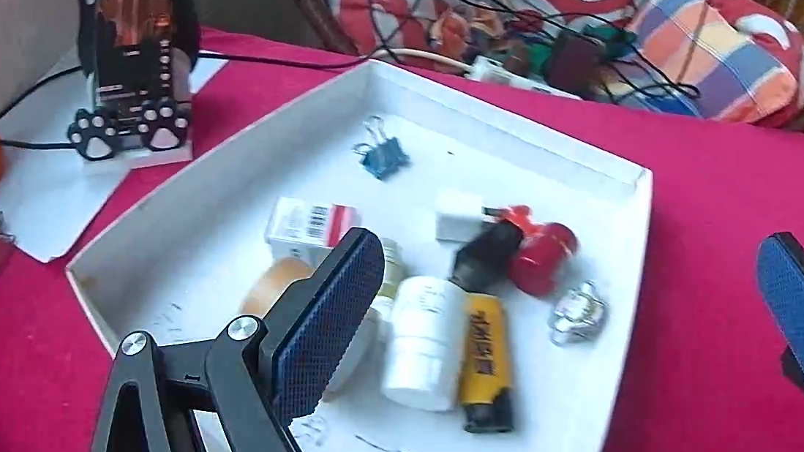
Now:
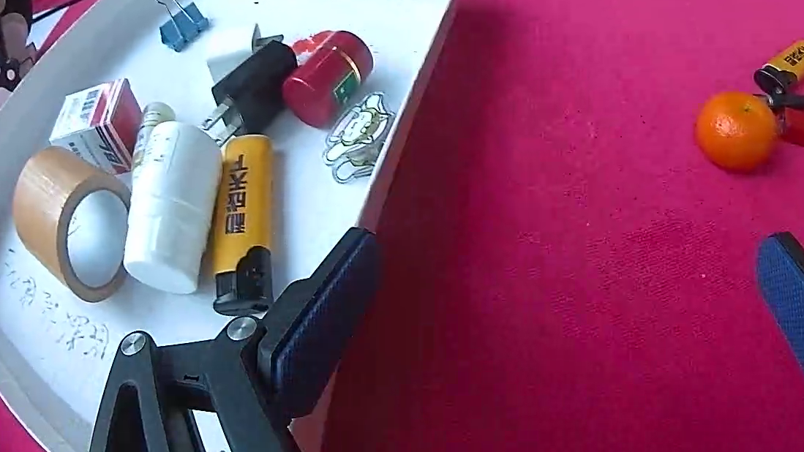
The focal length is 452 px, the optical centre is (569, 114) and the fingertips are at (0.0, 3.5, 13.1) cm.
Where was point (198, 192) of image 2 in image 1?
[457, 339]
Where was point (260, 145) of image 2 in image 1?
[495, 305]
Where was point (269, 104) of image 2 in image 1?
[492, 269]
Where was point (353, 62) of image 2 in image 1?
[570, 252]
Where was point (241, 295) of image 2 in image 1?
[491, 421]
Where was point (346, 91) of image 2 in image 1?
[561, 273]
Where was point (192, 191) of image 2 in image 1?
[455, 338]
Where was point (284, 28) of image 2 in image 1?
[482, 190]
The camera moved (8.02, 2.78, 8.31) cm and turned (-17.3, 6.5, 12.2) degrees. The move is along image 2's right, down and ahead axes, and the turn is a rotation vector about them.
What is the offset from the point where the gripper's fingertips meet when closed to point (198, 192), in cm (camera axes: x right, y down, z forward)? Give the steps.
Same point in image 1: (457, 339)
Lens distortion: too large to triangulate
Depth by eye ≈ 12.2 cm
Right of the camera ≈ -13.6 cm
Down from the camera ≈ 2.9 cm
Offset = (right, down, depth) − fingertips = (-13.6, 2.9, 12.2) − (0.0, 3.5, 13.1) = (-13.6, -0.6, -0.9) cm
Between the fingers? no
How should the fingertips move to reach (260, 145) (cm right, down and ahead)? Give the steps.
Same point in image 1: (495, 305)
Lens distortion: too large to triangulate
Depth by eye ≈ 15.9 cm
Right of the camera ≈ -13.1 cm
Down from the camera ≈ 1.3 cm
Offset = (right, down, depth) − fingertips = (-13.1, 1.3, 15.9) − (0.0, 3.5, 13.1) = (-13.1, -2.2, 2.8) cm
Between the fingers? no
